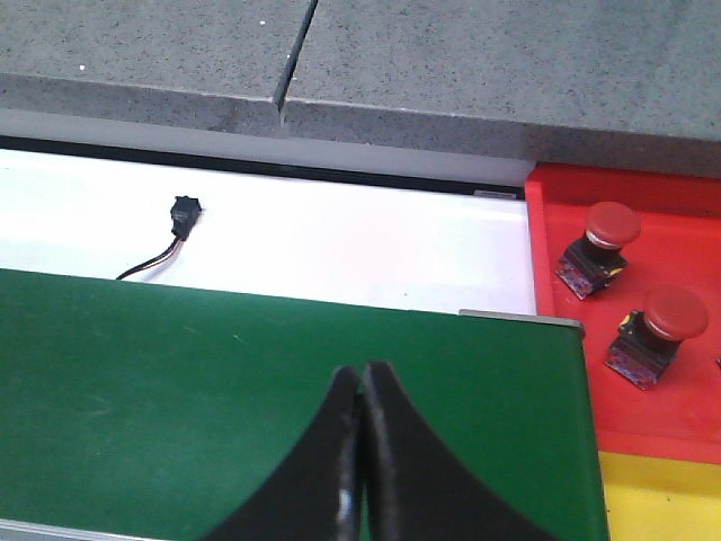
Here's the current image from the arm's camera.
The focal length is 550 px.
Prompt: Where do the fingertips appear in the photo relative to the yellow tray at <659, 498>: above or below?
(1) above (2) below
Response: 1

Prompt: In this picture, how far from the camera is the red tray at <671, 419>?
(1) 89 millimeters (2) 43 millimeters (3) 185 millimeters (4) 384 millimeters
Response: 4

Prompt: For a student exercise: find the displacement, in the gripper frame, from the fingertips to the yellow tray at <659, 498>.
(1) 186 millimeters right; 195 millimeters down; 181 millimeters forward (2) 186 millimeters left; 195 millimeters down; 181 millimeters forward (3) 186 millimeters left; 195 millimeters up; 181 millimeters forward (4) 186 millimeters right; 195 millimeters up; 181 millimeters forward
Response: 1

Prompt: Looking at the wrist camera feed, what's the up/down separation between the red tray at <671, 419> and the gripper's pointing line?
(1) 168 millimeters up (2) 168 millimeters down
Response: 2

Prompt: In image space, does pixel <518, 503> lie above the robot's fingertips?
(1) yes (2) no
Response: 2

